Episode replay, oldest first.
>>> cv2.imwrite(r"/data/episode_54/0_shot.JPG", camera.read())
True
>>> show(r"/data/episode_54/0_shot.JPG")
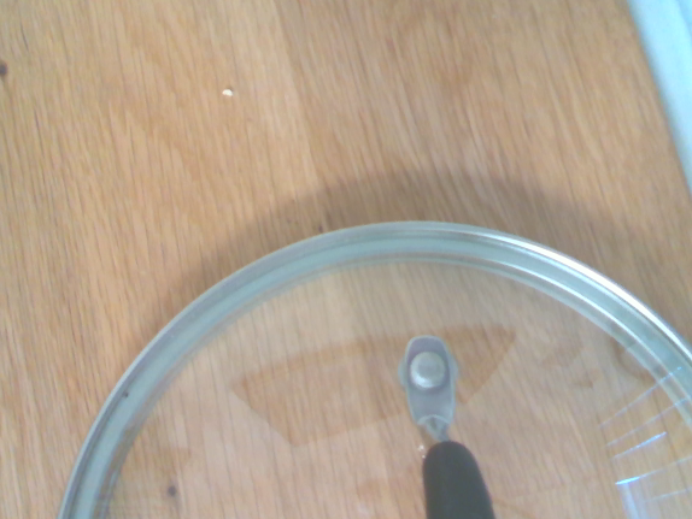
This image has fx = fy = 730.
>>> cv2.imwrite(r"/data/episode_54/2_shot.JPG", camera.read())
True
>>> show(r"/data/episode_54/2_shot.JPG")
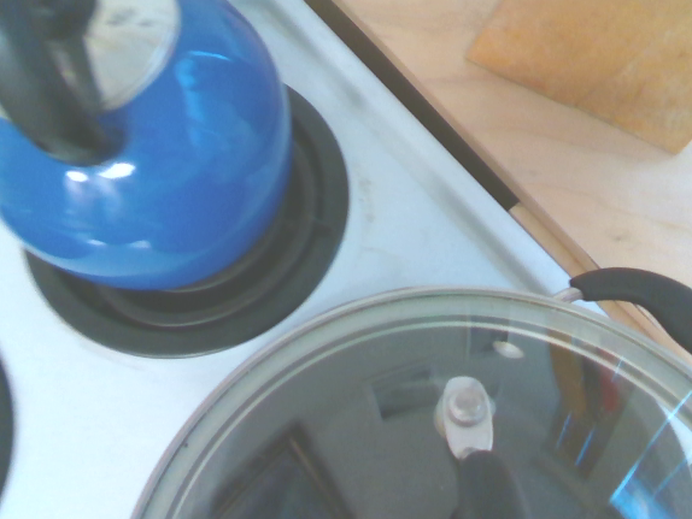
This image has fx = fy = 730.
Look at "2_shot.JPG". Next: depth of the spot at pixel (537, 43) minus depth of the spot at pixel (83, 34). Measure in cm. 11.1 cm.
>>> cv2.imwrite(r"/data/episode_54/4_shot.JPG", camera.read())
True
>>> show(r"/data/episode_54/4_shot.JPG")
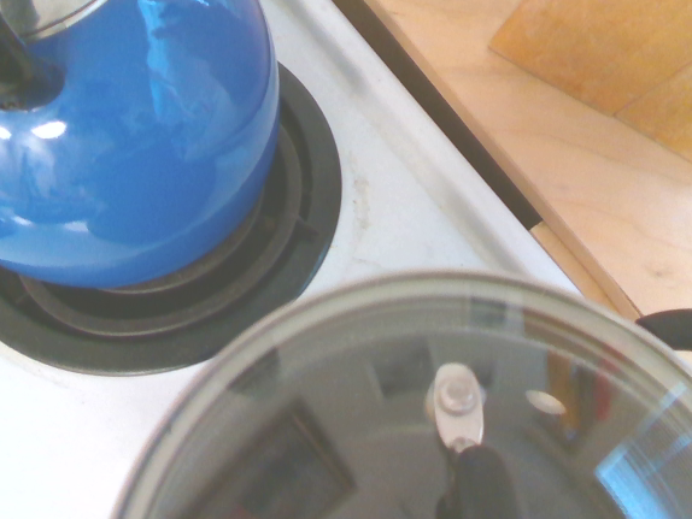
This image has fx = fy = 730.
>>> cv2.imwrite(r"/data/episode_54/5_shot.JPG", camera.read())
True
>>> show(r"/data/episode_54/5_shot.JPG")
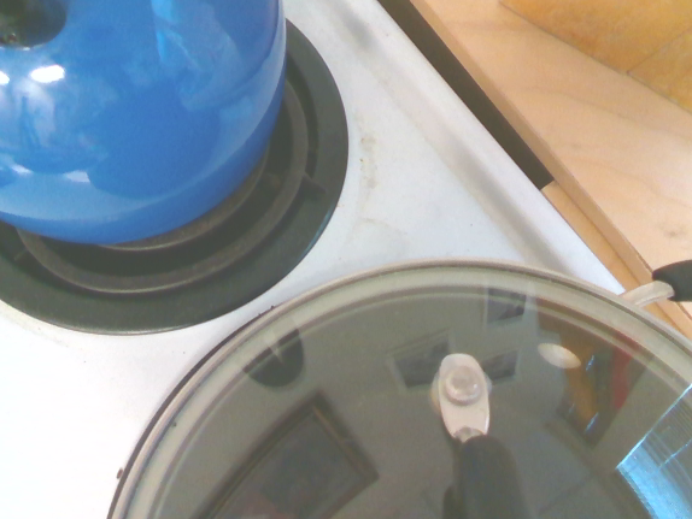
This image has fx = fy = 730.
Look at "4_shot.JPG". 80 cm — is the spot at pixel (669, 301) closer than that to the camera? Yes.
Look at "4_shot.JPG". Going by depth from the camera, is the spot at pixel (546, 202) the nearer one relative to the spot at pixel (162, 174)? No.
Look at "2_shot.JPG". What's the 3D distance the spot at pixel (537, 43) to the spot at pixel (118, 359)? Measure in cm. 28.0 cm.
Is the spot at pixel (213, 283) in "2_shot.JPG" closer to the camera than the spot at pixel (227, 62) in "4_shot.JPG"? No.
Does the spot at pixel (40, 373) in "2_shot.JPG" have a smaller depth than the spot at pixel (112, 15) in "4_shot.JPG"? No.
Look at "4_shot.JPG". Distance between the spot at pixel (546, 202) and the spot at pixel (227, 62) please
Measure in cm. 16.5 cm.
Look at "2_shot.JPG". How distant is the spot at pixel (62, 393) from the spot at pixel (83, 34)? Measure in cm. 19.1 cm.
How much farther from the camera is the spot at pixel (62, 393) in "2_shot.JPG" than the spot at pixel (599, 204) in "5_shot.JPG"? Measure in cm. 5.6 cm.
